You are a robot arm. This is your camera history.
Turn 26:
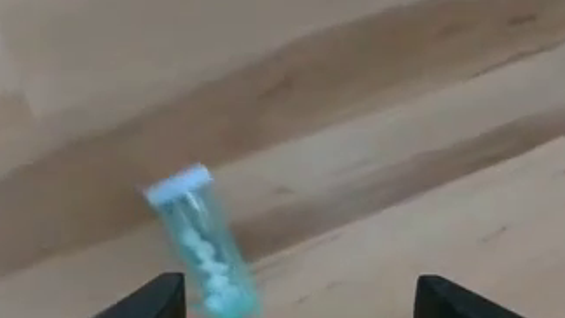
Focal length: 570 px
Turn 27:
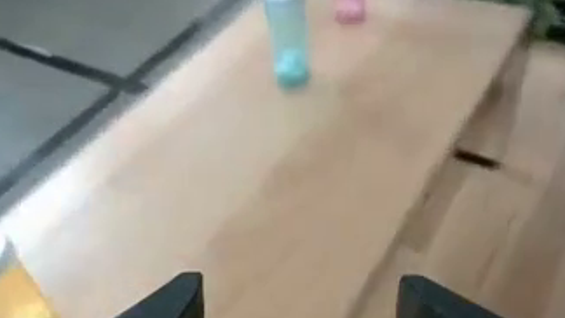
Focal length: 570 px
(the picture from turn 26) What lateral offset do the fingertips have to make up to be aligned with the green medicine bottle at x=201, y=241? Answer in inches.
Left by 1.4 in
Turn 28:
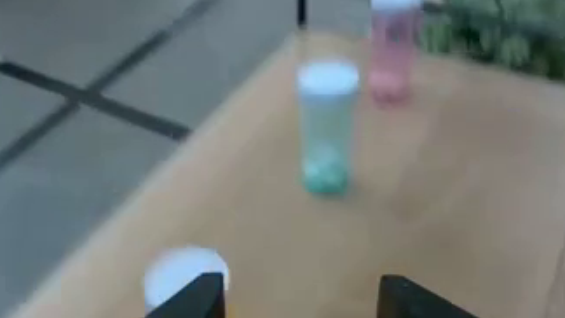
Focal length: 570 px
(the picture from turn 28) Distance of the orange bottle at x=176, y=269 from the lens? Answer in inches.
About 7.0 in
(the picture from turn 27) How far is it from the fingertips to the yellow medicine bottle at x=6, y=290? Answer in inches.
About 6.3 in
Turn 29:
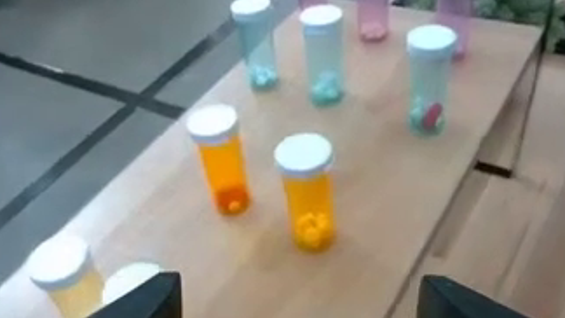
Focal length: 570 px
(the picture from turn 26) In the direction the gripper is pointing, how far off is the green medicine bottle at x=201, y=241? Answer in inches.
About 5.2 in
